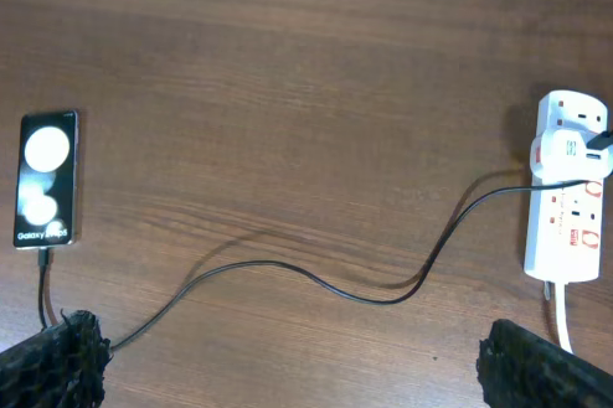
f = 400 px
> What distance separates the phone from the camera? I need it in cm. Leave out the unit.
46.4
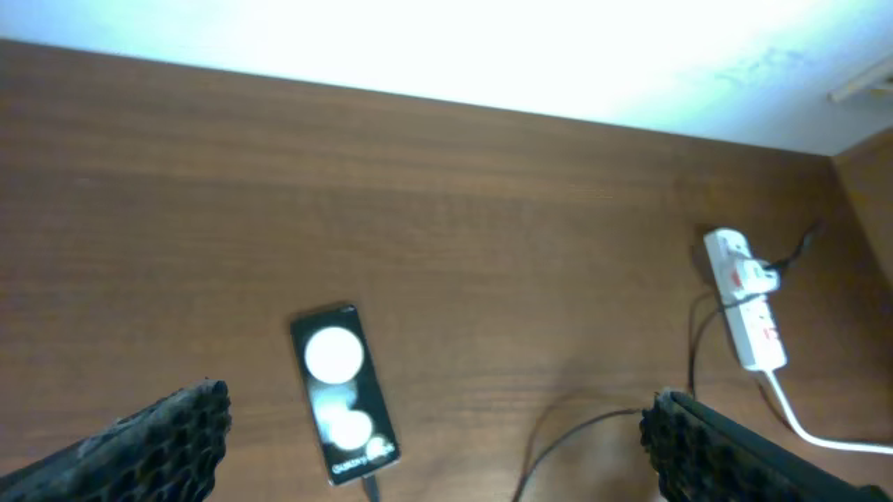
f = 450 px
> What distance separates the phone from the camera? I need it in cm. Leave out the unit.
44.4
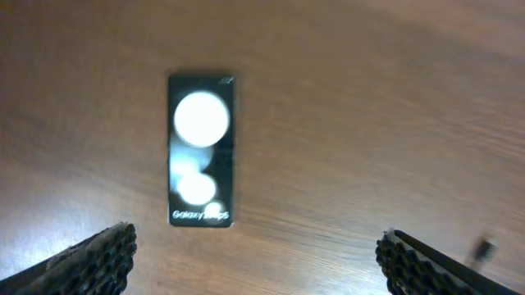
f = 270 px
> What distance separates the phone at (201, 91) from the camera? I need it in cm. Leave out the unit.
28.7
